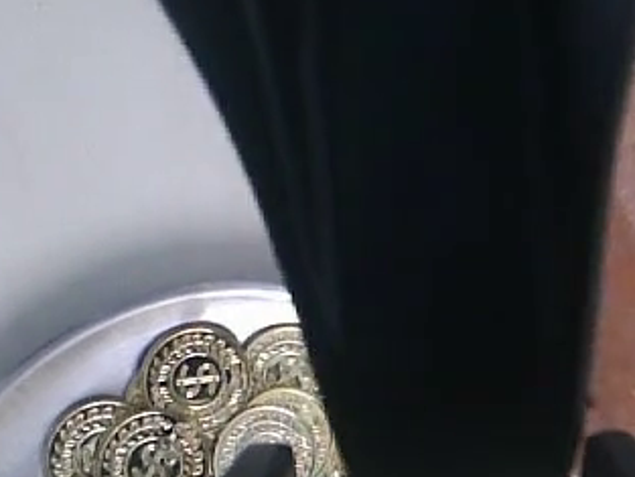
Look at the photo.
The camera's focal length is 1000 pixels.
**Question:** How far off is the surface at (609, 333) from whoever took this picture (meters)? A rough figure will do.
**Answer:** ~0.30 m

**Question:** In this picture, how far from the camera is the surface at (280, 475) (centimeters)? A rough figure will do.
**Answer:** ~11 cm

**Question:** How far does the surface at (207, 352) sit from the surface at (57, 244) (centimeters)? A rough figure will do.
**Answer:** ~6 cm

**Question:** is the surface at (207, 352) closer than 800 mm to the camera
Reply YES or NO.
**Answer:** YES

